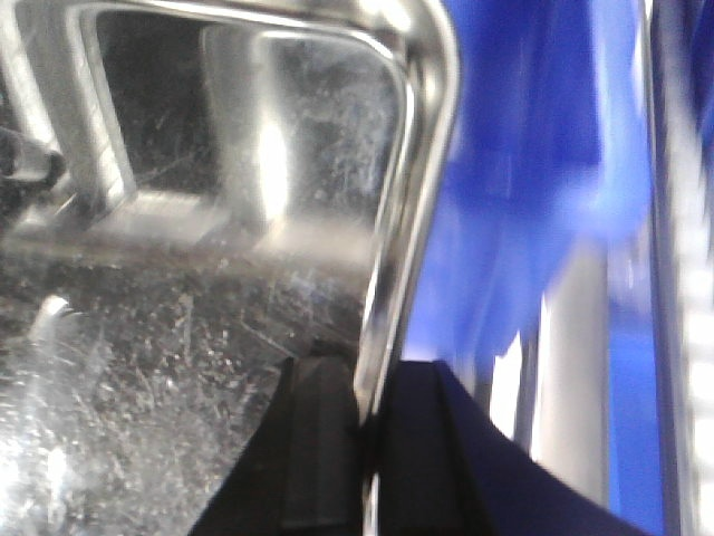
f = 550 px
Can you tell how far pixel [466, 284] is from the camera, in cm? Approx. 22.9 centimetres
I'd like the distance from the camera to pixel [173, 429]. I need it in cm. Approx. 14.8 centimetres
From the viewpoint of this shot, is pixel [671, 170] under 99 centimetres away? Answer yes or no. Yes
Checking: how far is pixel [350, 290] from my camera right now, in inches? Approx. 5.6 inches
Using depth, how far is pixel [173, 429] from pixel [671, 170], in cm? Approx. 39.9 centimetres
